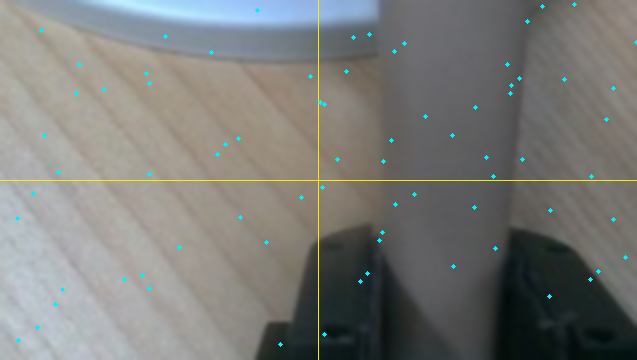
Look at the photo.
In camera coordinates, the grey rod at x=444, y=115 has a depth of 7.5 centimetres.
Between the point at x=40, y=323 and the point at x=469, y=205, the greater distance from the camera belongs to the point at x=40, y=323.
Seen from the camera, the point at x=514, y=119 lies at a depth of 7.6 centimetres.
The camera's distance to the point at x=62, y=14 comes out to 12.3 centimetres.
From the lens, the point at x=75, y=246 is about 11.8 centimetres away.
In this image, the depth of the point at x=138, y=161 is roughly 12.1 centimetres.
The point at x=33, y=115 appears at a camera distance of 12.3 centimetres.
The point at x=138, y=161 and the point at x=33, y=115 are 2.0 centimetres apart.
